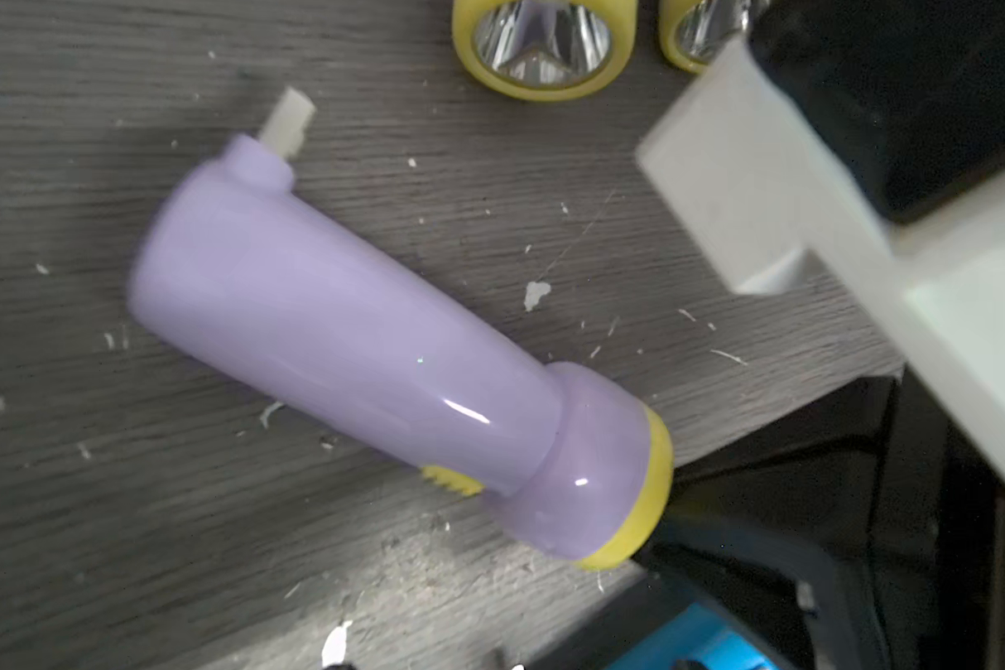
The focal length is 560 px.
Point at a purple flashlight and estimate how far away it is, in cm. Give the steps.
Pixel: (367, 353)
Edge pixels: (187, 178), (617, 564)
Apparent span = sqrt((617 - 187)^2 + (564 - 178)^2) = 578 px
True span ≈ 11.2 cm
Distance from the camera = focal length * true span / apparent span = 560 * 11.2 / 578 = 10.9 cm
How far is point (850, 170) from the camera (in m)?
0.065
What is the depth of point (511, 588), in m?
0.165
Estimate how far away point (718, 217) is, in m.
0.079
